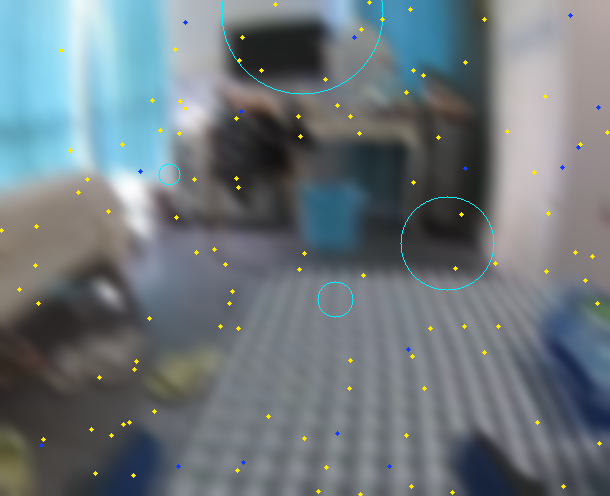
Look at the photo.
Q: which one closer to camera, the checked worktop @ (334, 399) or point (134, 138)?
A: checked worktop @ (334, 399)
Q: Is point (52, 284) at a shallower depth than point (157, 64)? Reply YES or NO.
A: YES
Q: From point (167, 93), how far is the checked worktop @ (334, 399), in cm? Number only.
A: 324
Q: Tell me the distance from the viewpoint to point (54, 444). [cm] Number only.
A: 76
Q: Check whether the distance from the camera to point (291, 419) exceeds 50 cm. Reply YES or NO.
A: NO
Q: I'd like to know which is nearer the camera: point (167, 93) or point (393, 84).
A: point (393, 84)
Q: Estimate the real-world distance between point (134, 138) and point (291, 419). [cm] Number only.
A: 343
